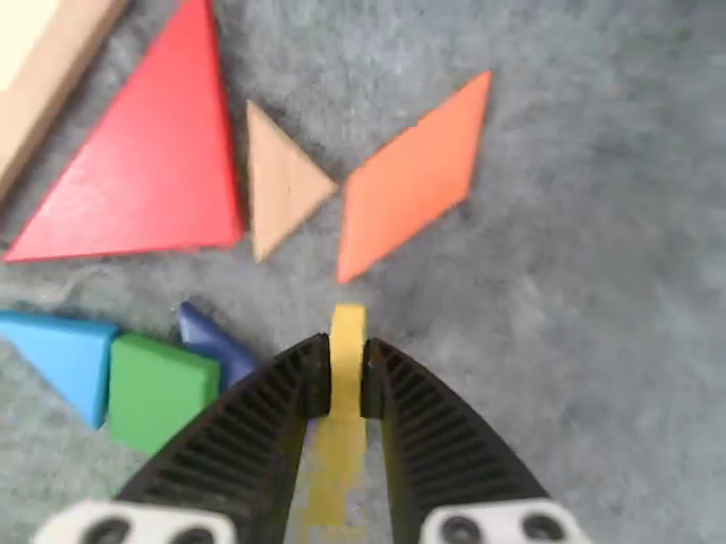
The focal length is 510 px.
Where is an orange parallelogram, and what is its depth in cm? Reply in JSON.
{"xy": [414, 175], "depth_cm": 15.5}
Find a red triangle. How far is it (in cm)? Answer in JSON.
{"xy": [146, 183], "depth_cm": 14.6}
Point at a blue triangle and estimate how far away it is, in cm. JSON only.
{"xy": [62, 351], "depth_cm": 16.0}
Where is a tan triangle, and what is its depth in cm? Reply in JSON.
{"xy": [278, 175], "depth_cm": 14.9}
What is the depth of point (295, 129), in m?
0.15
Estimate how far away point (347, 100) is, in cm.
15.1
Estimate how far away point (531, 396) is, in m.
0.18
